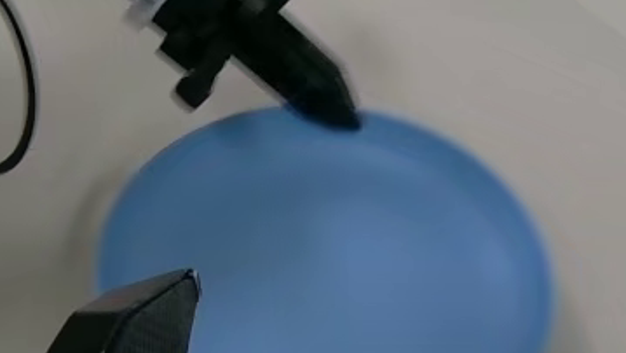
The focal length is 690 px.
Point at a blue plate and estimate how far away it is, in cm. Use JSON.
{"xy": [328, 285], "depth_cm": 30.5}
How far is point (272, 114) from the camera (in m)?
0.348
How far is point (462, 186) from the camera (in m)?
0.353
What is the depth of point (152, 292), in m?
0.087
